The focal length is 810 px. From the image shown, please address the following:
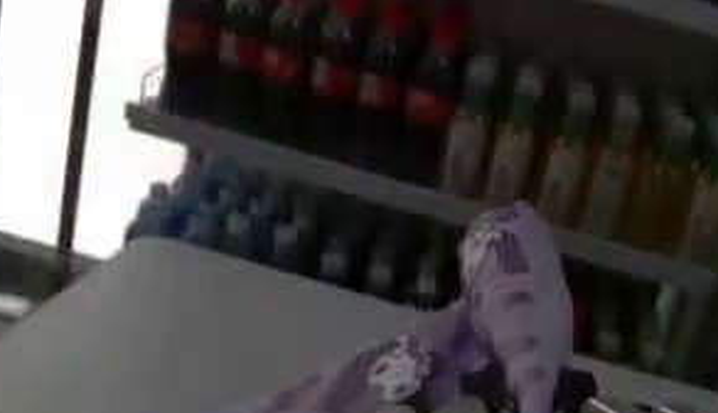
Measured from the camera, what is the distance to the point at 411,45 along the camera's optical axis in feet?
3.788

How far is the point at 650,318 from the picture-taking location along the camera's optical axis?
1287 millimetres

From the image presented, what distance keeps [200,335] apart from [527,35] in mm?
990

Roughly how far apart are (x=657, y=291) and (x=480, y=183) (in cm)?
42.7

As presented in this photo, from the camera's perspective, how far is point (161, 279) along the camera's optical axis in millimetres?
636

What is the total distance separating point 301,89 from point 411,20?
190mm

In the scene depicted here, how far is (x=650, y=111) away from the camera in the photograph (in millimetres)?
1158

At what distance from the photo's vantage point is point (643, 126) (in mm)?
1150

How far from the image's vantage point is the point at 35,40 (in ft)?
6.437

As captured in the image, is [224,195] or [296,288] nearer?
[296,288]

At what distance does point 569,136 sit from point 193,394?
2.500 feet

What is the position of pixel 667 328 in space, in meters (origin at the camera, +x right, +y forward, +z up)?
(0.495, 1.248, -0.195)

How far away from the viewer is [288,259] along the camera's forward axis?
1.271 meters

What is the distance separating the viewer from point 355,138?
120.4 cm

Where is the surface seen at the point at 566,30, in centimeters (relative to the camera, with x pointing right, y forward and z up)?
(36.6, 138.2, 30.8)

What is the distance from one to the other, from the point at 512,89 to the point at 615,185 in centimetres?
20.2

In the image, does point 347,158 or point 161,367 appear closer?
point 161,367

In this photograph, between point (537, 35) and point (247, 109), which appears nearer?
point (247, 109)

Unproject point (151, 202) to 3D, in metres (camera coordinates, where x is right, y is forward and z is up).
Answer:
(-0.319, 1.331, 0.007)

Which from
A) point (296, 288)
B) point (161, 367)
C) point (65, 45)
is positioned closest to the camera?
point (161, 367)

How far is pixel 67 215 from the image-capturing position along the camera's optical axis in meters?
1.227

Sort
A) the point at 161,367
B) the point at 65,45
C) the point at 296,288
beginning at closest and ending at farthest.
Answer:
the point at 161,367 → the point at 296,288 → the point at 65,45

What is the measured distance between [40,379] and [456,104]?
0.775 metres
